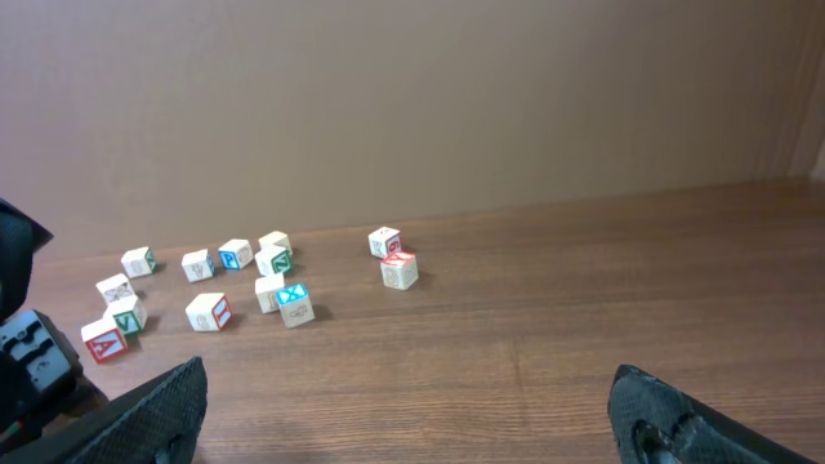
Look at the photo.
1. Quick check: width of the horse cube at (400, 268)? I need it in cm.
3.9 cm.
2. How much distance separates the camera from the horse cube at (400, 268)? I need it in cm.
45.8 cm.
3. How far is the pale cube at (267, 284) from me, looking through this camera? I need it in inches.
18.1 in.
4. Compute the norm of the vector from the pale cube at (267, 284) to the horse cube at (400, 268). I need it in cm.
14.7 cm.
